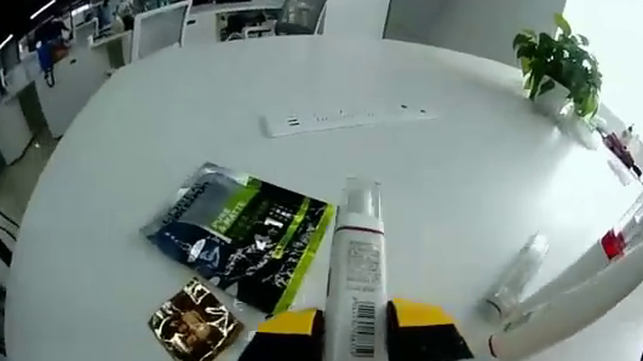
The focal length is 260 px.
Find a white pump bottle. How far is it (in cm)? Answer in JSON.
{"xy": [356, 296], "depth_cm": 10.6}
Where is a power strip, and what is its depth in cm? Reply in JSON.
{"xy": [345, 119], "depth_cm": 36.7}
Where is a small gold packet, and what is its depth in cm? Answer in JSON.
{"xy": [195, 326], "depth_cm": 14.2}
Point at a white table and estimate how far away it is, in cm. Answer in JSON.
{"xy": [466, 175], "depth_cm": 31.7}
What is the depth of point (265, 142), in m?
0.303
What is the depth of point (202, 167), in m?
0.256
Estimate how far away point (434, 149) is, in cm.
34.6
